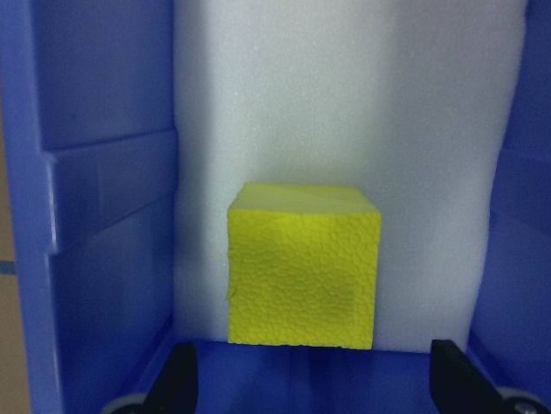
Query: Is pixel (x=145, y=314) in front of pixel (x=257, y=277), as seen from the camera? Answer yes or no.
Result: No
Query: What's the camera's distance to the yellow block at (x=303, y=276), in cm?
Result: 16
Query: How far is pixel (x=430, y=85) from me, looking through this camera, in cm?
Result: 19
Query: the depth at pixel (x=46, y=381), in cm?
Result: 13
Query: Can you estimate how far pixel (x=430, y=85) is from the yellow block at (x=303, y=276), in cm?
Result: 11
Query: Judging from the image, how far is pixel (x=257, y=277) from pixel (x=299, y=87), in cm?
Result: 9
Query: Estimate how far pixel (x=145, y=314) lies from pixel (x=491, y=279) in the physical scene. Answer in cm.
Result: 17
